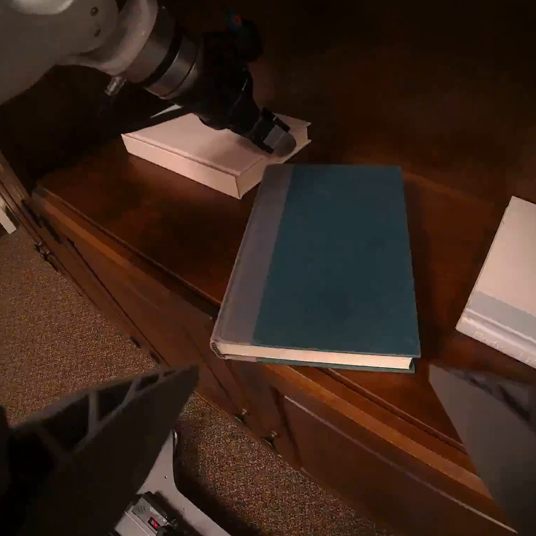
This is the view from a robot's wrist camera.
Operator: To set a cup at the far left of the pair in the image, next to which object should it go, the white book at pixel (220, 159) or the blue book at pixel (321, 286)?
Robot: The white book.
Operator: If the white book at pixel (220, 159) and the blue book at pixel (321, 286) swapped places, which way would the blue book at pixel (321, 286) have to move across the image, left or right?
Robot: Left.
Operator: Calling sorted(objects, key=lambda o: o.y) on pixel coordinates with y pointing down, which is first, the white book at pixel (220, 159) or the blue book at pixel (321, 286)?
Robot: The white book.
